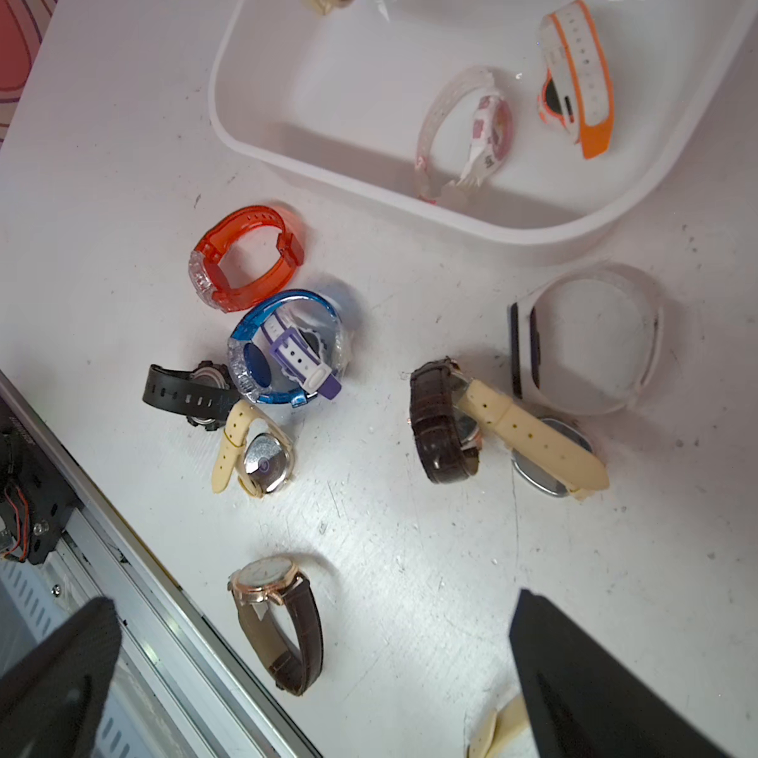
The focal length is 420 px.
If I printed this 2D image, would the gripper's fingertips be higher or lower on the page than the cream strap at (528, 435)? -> lower
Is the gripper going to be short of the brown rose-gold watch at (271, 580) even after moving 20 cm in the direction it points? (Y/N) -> N
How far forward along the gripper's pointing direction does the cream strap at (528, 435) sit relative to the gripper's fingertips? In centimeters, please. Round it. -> 9
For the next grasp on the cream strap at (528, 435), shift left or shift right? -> right
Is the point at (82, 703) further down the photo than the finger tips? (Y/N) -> Y
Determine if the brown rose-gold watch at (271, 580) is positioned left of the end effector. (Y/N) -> Y
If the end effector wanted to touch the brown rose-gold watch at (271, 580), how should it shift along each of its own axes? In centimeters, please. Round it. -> left by 3, down by 12, forward by 11
